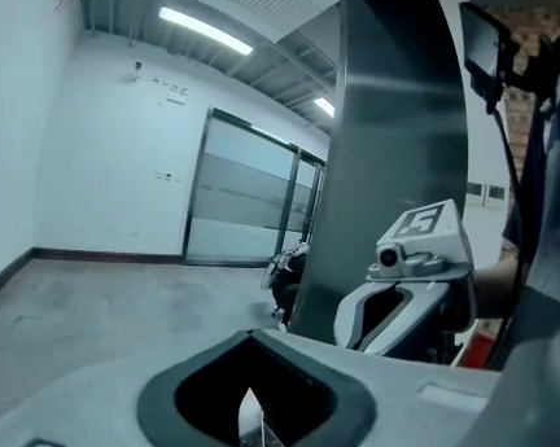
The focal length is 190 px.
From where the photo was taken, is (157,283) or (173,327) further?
(157,283)

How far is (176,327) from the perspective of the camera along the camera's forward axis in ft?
4.56

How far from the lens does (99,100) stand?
1689 mm

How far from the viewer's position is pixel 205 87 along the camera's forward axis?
2.64 meters

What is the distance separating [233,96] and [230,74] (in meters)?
0.39

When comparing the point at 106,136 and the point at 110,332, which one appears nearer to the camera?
the point at 110,332

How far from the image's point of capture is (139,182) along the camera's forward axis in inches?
88.55

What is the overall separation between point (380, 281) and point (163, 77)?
3.48 meters

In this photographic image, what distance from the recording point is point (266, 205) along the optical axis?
12.411ft

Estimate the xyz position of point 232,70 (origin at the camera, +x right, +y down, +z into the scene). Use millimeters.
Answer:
(-685, -2523, 2711)

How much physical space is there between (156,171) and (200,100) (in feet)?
4.35

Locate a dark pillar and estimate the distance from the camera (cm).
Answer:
(392, 144), 60.2 cm

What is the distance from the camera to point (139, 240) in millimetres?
2339

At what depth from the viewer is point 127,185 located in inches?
84.62

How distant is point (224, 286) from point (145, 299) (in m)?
1.08

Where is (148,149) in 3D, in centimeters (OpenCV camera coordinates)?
(-178.0, -106.6, 226.3)

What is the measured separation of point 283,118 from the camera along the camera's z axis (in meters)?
3.69

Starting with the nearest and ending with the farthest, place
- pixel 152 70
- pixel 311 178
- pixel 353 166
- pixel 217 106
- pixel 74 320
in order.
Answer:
pixel 353 166 < pixel 74 320 < pixel 152 70 < pixel 217 106 < pixel 311 178
